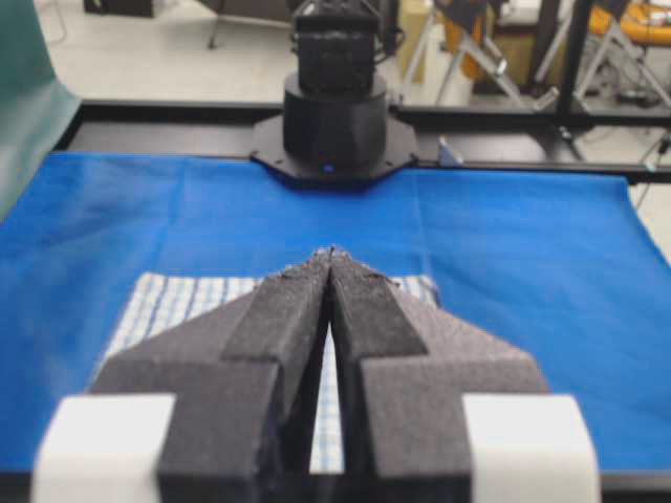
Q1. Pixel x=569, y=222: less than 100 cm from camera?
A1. yes

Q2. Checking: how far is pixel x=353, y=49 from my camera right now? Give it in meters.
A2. roughly 0.809 m

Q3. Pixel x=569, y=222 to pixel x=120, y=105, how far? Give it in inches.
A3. roughly 26.6 in

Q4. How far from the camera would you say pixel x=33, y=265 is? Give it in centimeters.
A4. roughly 67.3 cm

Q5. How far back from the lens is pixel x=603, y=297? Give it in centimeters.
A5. roughly 64.3 cm

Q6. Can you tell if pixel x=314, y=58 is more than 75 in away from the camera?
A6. no

